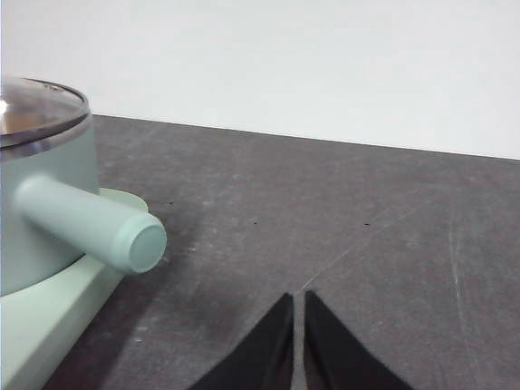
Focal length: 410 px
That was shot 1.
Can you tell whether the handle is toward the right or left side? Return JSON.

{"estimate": "left"}

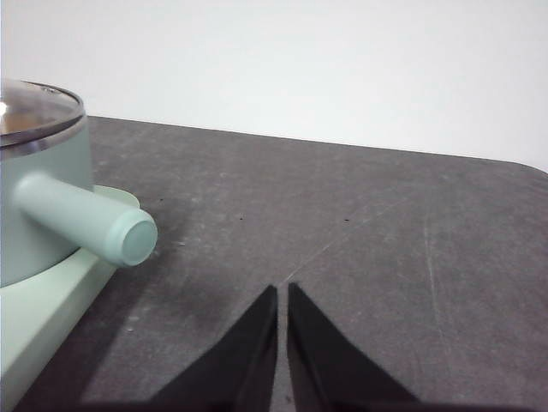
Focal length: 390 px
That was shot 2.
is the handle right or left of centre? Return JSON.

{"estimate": "left"}

